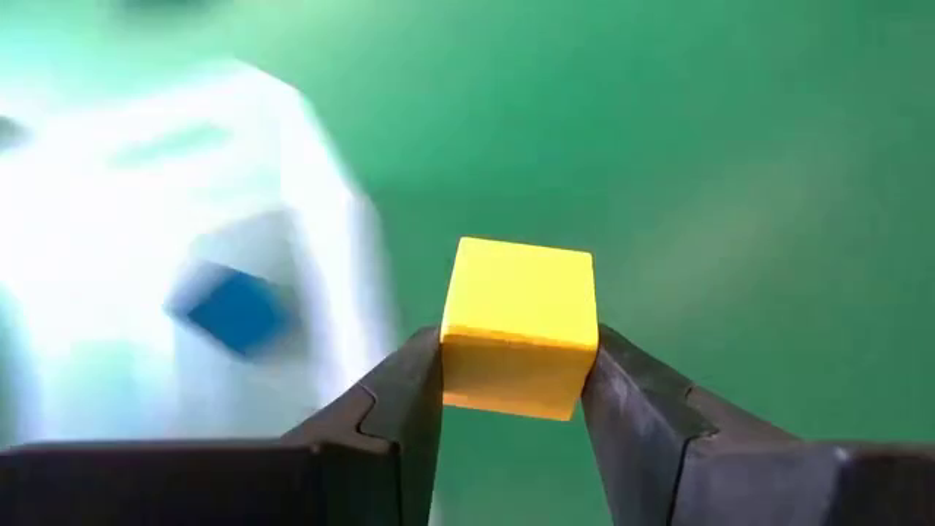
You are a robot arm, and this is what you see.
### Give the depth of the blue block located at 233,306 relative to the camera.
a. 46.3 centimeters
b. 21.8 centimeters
b.

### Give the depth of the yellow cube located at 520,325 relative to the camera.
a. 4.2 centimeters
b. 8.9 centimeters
b.

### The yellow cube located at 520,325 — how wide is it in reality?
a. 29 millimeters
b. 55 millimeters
a.

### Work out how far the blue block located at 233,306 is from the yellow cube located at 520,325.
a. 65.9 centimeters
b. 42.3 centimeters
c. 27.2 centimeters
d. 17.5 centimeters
d.

